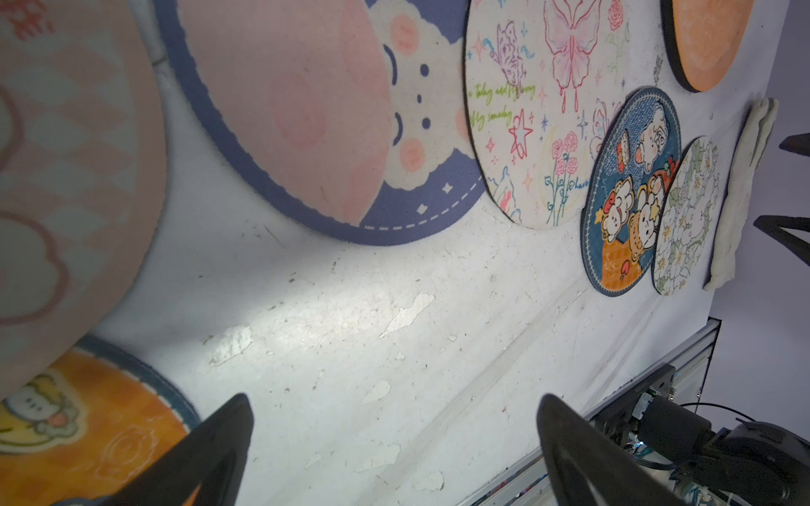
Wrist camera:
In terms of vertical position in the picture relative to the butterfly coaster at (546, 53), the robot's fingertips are further down.
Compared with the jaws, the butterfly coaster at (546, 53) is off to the right.
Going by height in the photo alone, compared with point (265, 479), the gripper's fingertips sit higher.
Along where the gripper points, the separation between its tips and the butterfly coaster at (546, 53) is 14.7 centimetres.
